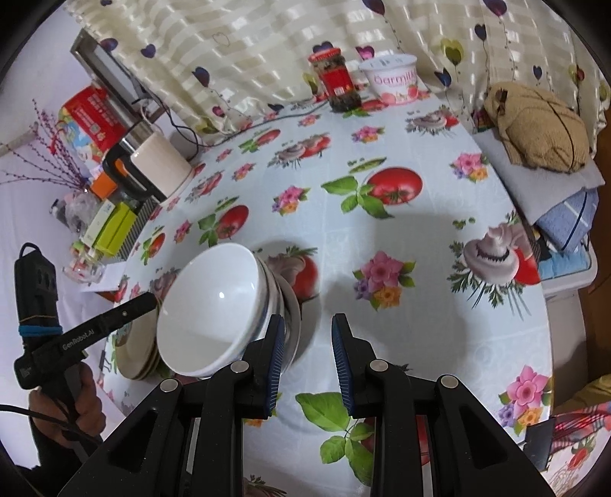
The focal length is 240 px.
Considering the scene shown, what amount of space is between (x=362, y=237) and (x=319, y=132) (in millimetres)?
265

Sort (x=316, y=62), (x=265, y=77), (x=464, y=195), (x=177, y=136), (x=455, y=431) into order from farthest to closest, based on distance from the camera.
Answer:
(x=177, y=136), (x=265, y=77), (x=316, y=62), (x=464, y=195), (x=455, y=431)

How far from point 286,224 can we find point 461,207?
209mm

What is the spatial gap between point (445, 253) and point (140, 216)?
2.432 ft

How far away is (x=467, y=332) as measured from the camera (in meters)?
0.147

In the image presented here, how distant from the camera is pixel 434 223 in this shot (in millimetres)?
206

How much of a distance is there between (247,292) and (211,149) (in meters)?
0.630

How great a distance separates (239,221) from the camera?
0.345m

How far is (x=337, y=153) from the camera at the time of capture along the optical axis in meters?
0.330

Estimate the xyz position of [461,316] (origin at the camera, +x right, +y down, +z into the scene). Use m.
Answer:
(0.127, 0.045, 0.155)

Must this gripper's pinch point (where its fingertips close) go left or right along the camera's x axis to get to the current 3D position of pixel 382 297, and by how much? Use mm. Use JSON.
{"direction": "right", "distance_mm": 67}

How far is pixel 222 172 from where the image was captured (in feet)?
1.563

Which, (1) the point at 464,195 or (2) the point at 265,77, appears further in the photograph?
(2) the point at 265,77

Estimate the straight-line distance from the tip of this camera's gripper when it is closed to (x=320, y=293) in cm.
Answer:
9.7

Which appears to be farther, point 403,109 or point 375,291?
point 403,109

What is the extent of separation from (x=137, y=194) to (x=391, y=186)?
552 mm

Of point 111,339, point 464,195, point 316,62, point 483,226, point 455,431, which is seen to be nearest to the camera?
point 455,431

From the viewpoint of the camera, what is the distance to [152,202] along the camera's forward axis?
61.0 cm

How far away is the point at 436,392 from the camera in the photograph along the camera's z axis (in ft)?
0.202

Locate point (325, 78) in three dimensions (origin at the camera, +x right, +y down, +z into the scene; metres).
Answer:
(0.039, -0.336, 0.338)

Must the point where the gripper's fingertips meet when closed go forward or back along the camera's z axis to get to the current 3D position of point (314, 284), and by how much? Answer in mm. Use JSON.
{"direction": "forward", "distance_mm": 104}

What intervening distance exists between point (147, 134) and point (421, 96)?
0.640 metres

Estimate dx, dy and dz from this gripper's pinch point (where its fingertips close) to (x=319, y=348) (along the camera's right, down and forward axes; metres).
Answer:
(0.012, 0.041, 0.068)

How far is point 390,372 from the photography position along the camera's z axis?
7.4cm

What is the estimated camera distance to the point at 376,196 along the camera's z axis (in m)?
0.255

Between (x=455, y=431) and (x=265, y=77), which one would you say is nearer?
(x=455, y=431)

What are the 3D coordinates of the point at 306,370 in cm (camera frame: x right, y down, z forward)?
(0.1, 9.7, 19.1)
